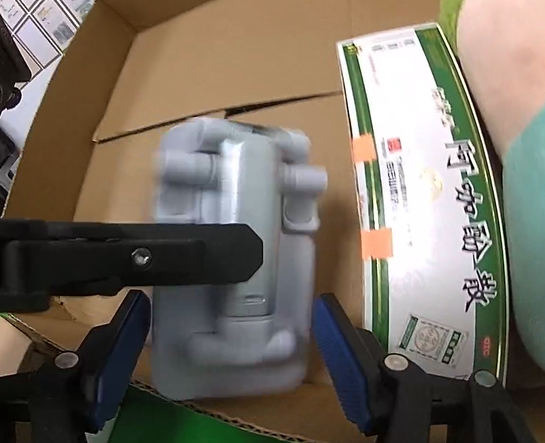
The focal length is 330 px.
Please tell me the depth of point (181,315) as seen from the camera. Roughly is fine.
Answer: roughly 0.11 m
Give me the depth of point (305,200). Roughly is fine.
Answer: roughly 0.13 m
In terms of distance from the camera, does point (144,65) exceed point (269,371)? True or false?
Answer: true
